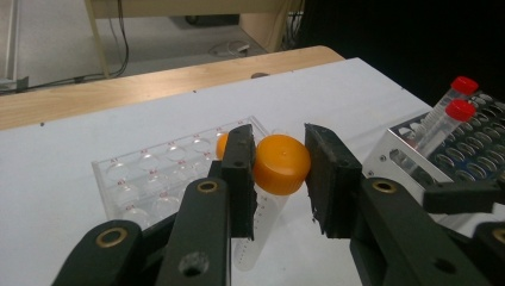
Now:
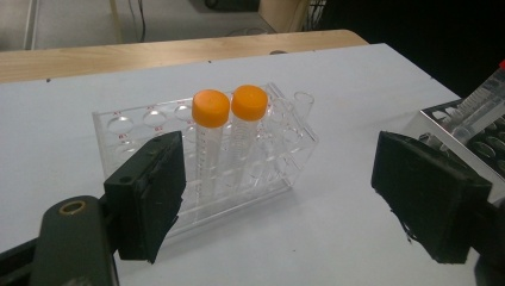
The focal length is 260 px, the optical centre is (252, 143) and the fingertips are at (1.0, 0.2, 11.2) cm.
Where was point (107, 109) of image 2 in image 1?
[103, 153]
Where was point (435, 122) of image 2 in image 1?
[400, 138]
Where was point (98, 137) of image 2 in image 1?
[98, 184]
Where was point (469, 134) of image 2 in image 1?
[431, 147]
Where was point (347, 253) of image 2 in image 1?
[331, 266]
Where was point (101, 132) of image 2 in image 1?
[101, 180]
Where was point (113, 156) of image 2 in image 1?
[114, 201]
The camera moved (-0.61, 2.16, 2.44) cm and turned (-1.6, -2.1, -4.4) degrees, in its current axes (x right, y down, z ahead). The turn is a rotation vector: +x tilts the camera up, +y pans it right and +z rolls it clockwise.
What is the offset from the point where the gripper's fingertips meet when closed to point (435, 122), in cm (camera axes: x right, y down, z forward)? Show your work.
Same point in image 1: (400, 138)
Lens distortion: small
Without the rotation = (400, 138) rotated by (1.6, 2.1, 4.4) degrees = (413, 143)
Parallax in x = 413 − 435 = -22 px
Pixels from centre = 413 − 252 = 161 px
Depth = (focal length × move right − pixels from centre × move ahead) / parallax = (260 × (-0.61) − 161 × 2.44) / (-22) = (-158.6 − 392.84) / (-22) = -551.44 / (-22) = 25.1 cm
Right of the camera ≈ 17.9 cm
Down from the camera ≈ -2.1 cm
From the fingertips = (right, down, depth) − fingertips = (17.9, -2.1, 25.1) − (1.0, 0.2, 11.2) = (16.9, -2.3, 13.9) cm
Would closing now pinch that exact spot? no
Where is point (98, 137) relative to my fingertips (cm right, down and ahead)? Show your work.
Same point in image 1: (98, 184)
Lens distortion: small
Without the rotation = (98, 184) rotated by (1.6, 2.1, 4.4) degrees = (109, 165)
Parallax in y = 165 − 137 = 28 px
Pixels from centre = 165 − 143 = 22 px
Depth = (focal length × move down − pixels from centre × move ahead) / parallax = (260 × 2.16 − 22 × 2.44) / 28 = (561.6 − 53.68) / 28 = 507.92 / 28 = 18.1 cm
Right of the camera = (x − centre x) × depth / focal length = (98 − 252) × 18.1 / 260 = -10.7 cm
Down from the camera = (y − centre y) × depth / focal length = (137 − 143) × 18.1 / 260 = -0.4 cm
From the fingertips = (right, down, depth) − fingertips = (-10.7, -0.4, 18.1) − (1.0, 0.2, 11.2) = (-11.7, -0.6, 6.9) cm
Would closing now pinch that exact spot? no
